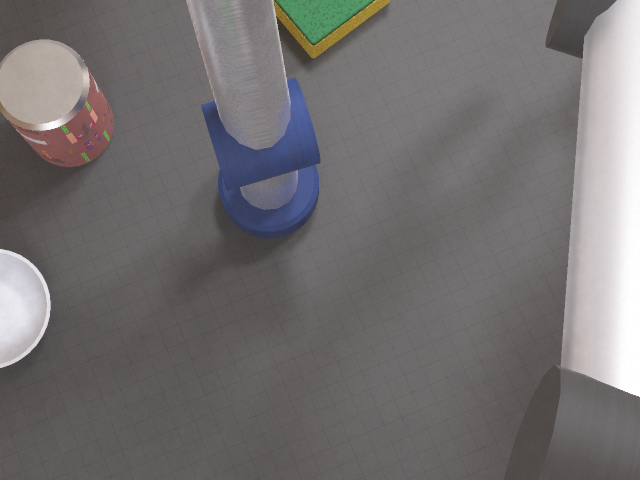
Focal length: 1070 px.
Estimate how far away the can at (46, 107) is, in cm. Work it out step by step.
Real size ≈ 7.0 cm
Edges: (14, 126), (94, 81)
Apparent size = √((94 - 14)² + (126 - 81)²) = 92 px
Distance = focal length · real size / apparent size = 1070 · 7.0 / 92 = 81.4 cm
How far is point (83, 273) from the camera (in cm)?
90.1
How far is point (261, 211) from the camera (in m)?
0.88
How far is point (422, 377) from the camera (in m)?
0.89
